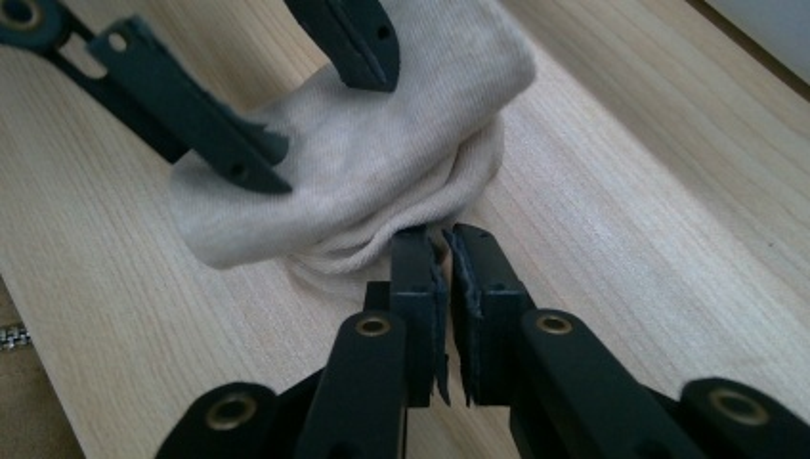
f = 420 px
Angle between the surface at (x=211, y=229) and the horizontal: 32 degrees
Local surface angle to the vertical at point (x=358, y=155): 68 degrees
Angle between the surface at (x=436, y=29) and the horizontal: 33 degrees
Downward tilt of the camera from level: 76 degrees
